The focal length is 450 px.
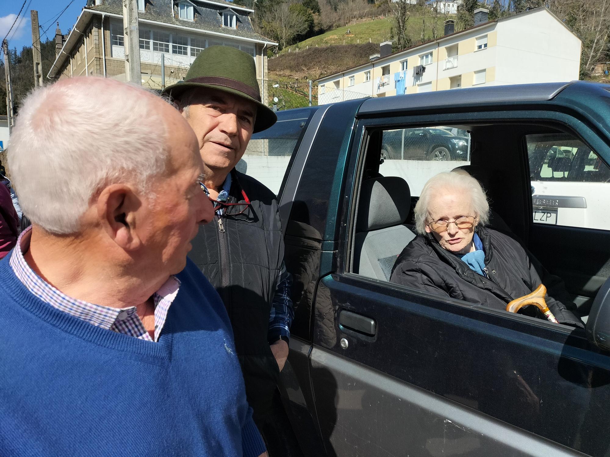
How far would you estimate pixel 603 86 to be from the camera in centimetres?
151

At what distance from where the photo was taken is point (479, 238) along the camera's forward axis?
235 cm

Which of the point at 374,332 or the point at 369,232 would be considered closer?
the point at 374,332

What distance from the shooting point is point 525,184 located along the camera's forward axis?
112 inches

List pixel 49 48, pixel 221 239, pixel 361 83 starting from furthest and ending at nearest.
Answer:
1. pixel 49 48
2. pixel 361 83
3. pixel 221 239

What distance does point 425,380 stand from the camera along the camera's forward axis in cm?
150

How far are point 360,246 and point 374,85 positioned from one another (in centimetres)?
3395

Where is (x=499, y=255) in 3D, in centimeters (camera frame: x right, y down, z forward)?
(100, 14, 232)

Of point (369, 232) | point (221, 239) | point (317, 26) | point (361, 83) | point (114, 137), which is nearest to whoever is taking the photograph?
point (114, 137)

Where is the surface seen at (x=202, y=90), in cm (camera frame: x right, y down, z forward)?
(-41, -55, 182)

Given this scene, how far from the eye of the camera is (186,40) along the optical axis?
3288 cm

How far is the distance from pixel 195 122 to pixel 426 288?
1.15 meters

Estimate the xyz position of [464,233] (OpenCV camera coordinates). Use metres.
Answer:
(0.79, 0.03, 2.26)

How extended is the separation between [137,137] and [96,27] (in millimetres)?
32618

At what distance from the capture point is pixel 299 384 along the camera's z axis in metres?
1.93

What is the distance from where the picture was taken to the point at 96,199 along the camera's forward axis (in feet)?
2.55

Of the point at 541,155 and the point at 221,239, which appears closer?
the point at 221,239

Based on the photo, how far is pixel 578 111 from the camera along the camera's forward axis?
1354 mm

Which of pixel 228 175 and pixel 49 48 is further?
pixel 49 48

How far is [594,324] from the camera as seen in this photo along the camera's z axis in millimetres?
1063

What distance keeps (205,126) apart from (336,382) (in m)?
1.12

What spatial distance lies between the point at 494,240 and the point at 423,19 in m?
53.6

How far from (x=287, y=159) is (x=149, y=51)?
3117cm
